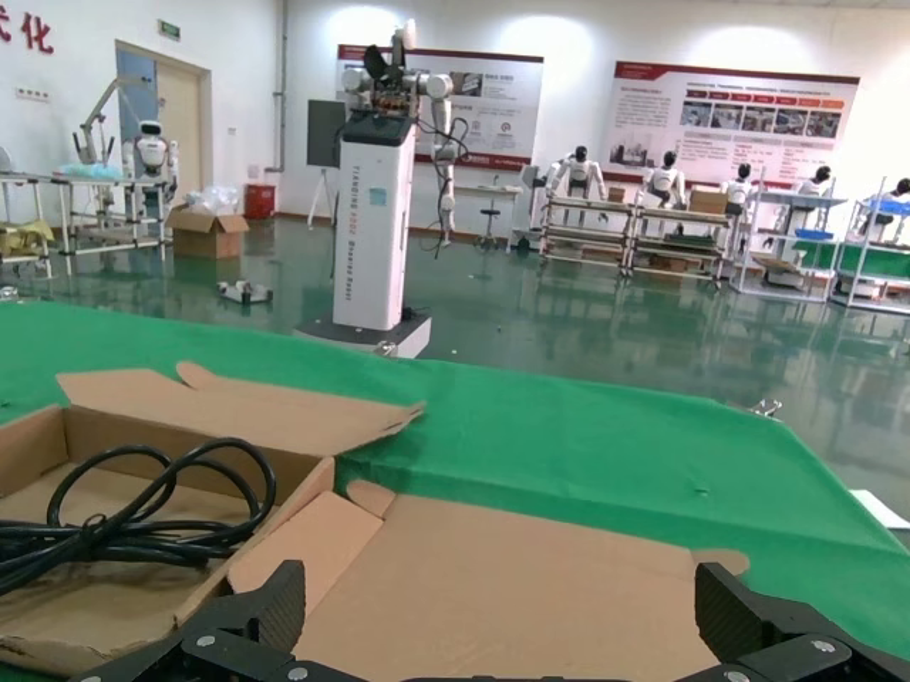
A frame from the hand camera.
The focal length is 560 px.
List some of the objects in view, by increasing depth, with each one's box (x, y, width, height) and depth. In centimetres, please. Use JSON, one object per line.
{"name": "brown cardboard carton", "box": [0, 364, 422, 311], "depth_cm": 31.5}
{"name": "coiled black cable", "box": [0, 438, 276, 157], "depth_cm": 33.5}
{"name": "brown cardboard carton", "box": [228, 486, 517, 196], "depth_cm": 34.3}
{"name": "white humanoid robot", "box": [299, 21, 165, 337], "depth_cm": 237.1}
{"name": "metal rack", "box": [0, 172, 53, 106], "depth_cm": 377.1}
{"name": "white mobile robot", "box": [218, 280, 55, 27], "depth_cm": 394.0}
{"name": "metal rack", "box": [830, 178, 80, 137], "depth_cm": 472.4}
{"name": "metal rack", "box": [50, 178, 116, 98], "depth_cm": 484.9}
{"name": "brown cardboard carton", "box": [166, 209, 83, 51], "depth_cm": 522.8}
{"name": "white humanoid robot", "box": [122, 121, 57, 85], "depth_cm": 525.3}
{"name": "green exit sign", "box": [158, 20, 23, 21], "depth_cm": 554.1}
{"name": "metal rack", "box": [731, 188, 115, 115], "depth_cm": 555.0}
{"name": "brown cardboard carton", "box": [690, 190, 38, 25], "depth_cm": 562.3}
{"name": "metal rack", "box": [626, 207, 111, 81], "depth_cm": 566.8}
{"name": "white humanoid robot", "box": [638, 151, 50, 58], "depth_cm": 584.8}
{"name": "wall poster board", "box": [603, 61, 257, 127], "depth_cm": 593.6}
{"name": "white humanoid robot", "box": [547, 146, 60, 80], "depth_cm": 601.0}
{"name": "metal rack", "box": [540, 197, 96, 79], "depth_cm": 632.8}
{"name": "wall poster board", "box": [336, 45, 207, 127], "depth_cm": 636.0}

